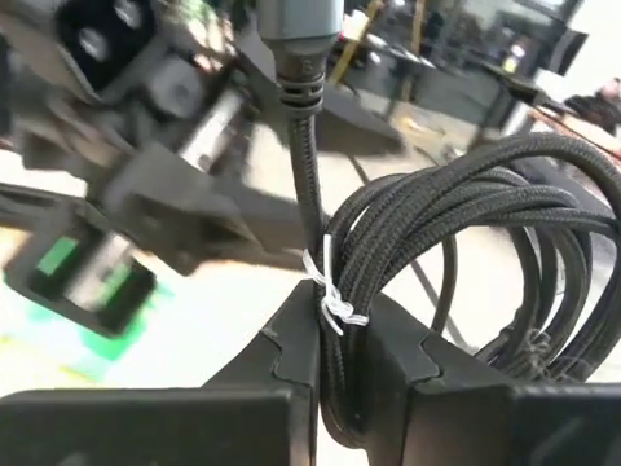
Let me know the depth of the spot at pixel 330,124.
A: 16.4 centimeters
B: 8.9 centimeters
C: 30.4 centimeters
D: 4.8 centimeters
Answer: A
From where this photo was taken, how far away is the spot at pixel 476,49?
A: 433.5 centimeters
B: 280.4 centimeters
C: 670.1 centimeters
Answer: A
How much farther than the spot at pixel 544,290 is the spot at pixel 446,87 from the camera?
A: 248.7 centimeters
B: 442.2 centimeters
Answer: B
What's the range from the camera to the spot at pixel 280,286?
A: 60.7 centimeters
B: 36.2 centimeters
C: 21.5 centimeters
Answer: A
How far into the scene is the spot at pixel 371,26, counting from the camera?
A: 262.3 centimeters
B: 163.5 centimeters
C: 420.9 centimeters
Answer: C
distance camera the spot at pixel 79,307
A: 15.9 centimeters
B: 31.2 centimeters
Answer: A
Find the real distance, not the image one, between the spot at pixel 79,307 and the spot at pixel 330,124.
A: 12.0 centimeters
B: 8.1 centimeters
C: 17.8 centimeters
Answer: A
